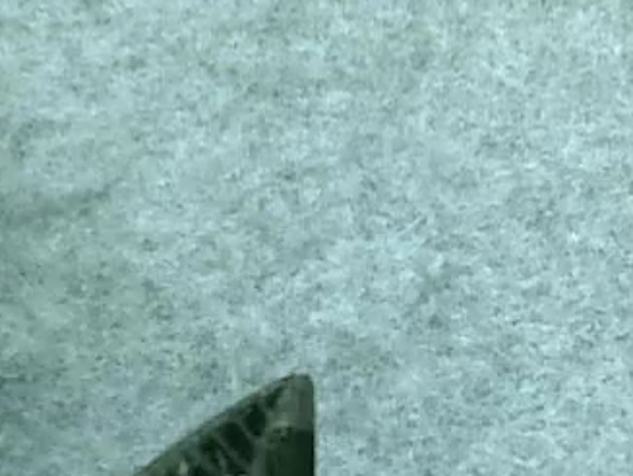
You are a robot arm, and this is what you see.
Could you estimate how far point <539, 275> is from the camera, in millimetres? I'd say 170 millimetres.
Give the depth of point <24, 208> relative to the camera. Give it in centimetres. Estimated at 17.1 centimetres.
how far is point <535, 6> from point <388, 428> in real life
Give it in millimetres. About 96 millimetres.
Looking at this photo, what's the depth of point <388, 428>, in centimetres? 16.1 centimetres, roughly.
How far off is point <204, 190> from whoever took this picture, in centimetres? Point <204, 190> sits about 17.3 centimetres away.
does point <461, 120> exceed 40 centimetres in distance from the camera No
